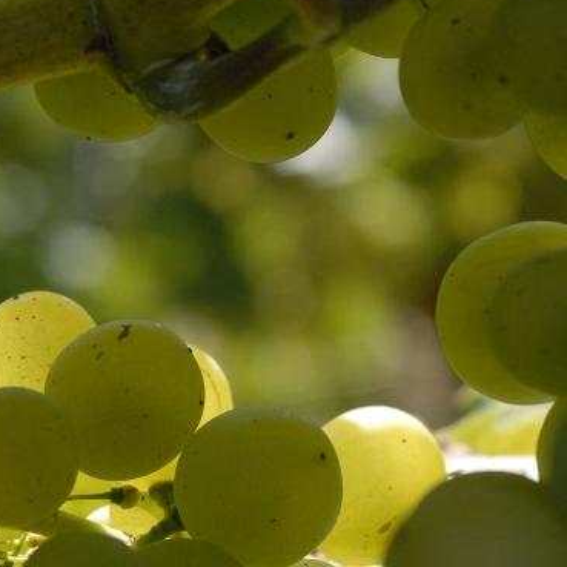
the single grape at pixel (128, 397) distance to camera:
21 centimetres
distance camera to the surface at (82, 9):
20 centimetres
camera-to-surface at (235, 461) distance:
21 centimetres
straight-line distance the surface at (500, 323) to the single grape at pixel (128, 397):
4 centimetres
